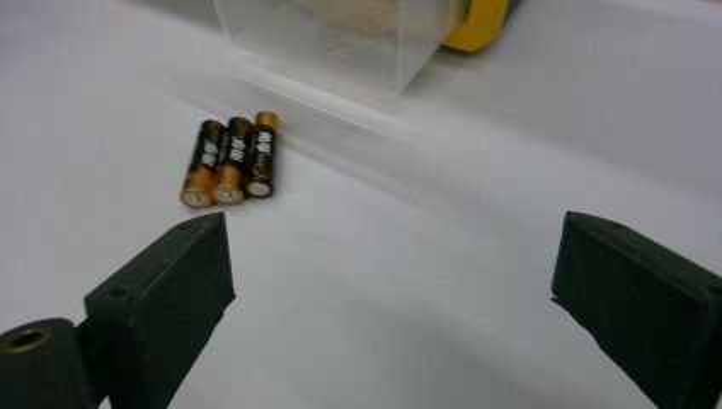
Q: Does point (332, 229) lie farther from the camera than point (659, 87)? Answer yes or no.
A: no
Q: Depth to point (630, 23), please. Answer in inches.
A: 10.5
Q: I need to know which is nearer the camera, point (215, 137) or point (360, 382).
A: point (360, 382)
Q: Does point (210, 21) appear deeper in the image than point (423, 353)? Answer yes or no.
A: yes
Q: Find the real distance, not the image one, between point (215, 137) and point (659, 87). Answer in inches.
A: 10.1
